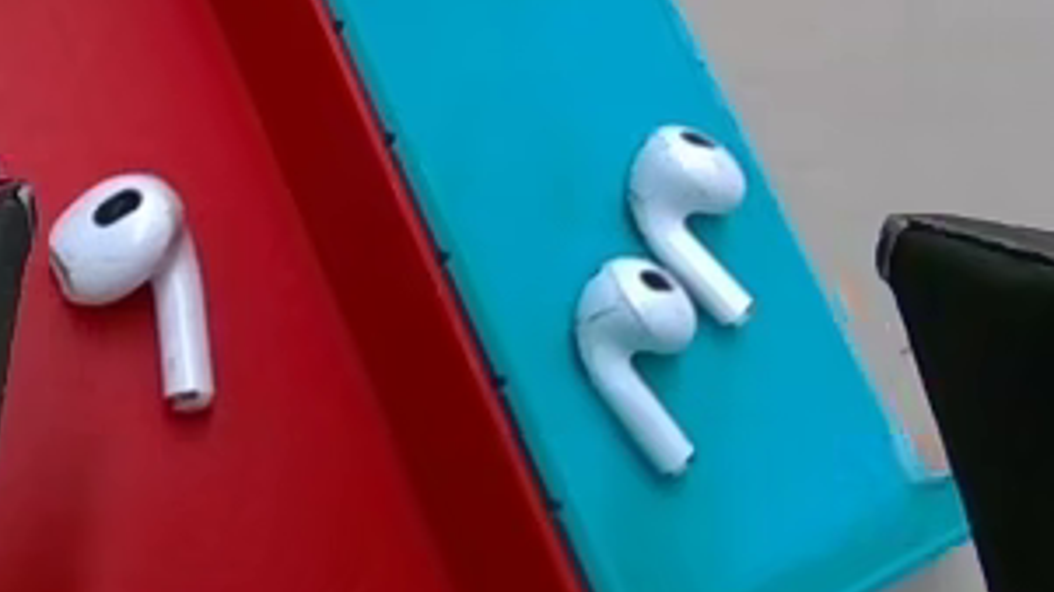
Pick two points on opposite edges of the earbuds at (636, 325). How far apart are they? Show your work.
True size ≈ 2.5 cm
Edge pixels: (630, 441), (640, 259)
Size in pixels = √((640 - 630)² + (441 - 259)²) = 182 px
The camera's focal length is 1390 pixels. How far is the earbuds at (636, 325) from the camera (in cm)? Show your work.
Depth = focal length · true size / size in pixels = 1390 · 2.5 / 182 = 19.1 cm
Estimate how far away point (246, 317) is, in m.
0.18
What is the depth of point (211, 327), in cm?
18.0
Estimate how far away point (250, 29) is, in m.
0.19
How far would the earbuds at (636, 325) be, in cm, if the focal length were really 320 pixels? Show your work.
Depth = focal length · true size / size in pixels = 320 · 2.5 / 182 = 4.4 cm
